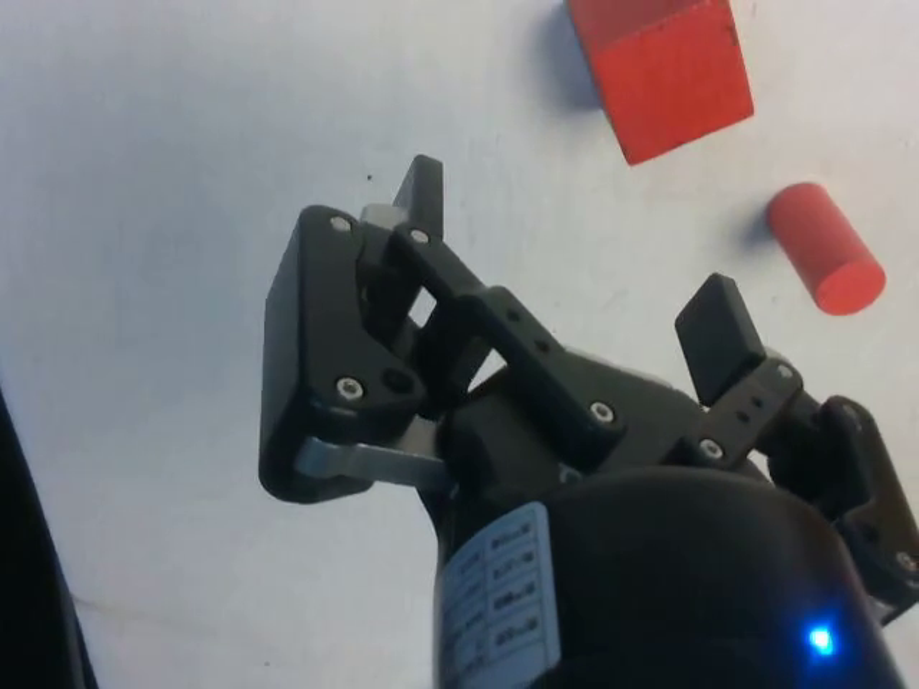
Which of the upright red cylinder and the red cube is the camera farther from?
the upright red cylinder
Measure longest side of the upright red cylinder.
6.7 cm
